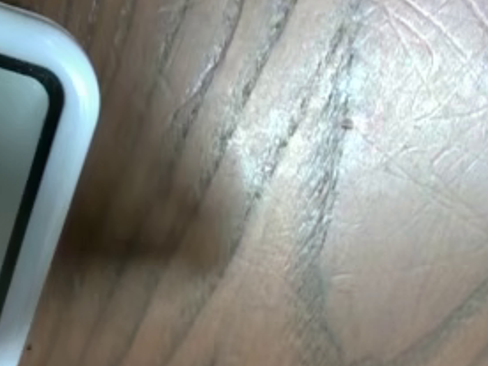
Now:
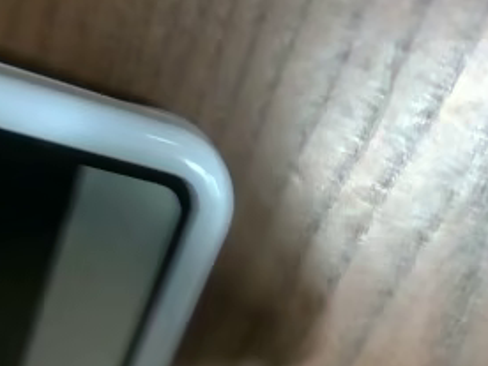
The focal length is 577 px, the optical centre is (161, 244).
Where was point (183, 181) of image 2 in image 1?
[52, 74]
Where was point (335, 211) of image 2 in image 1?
[201, 116]
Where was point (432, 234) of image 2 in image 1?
[289, 139]
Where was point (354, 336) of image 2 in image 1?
[228, 237]
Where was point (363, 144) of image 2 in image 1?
[221, 51]
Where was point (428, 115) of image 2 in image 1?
[277, 26]
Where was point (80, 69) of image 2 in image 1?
out of view
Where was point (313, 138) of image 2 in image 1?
[176, 45]
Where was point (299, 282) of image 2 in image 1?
[174, 185]
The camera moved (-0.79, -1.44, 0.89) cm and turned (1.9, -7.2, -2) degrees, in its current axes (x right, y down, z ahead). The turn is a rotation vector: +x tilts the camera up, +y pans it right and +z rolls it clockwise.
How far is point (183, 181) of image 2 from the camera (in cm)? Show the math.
Same point in image 1: (52, 74)
Lens distortion: small
Without the rotation = (52, 74) rotated by (-1.9, 7.2, 2) degrees = (132, 95)
Disparity in y = 95 − 181 = -86 px
Pixels from centre = 95 − 244 = -149 px
Depth = (focal length × move down − pixels from centre × move ahead) ÷ disparity = (577 × (-1.44) − (-149) × 0.89) ÷ (-86) = (-830.88 − (-132.61)) ÷ (-86) = -698.27 ÷ (-86) = 8.1 cm
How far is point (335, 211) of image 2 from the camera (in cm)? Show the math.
Same point in image 1: (201, 116)
Lens distortion: small
Without the rotation = (201, 116) rotated by (-1.9, 7.2, 2) degrees = (279, 137)
Disparity in y = 137 − 211 = -74 px
Pixels from centre = 137 − 244 = -107 px
Depth = (focal length × move down − pixels from centre × move ahead) ÷ disparity = (577 × (-1.44) − (-107) × 0.89) ÷ (-74) = (-830.88 − (-95.23)) ÷ (-74) = -735.65 ÷ (-74) = 9.9 cm
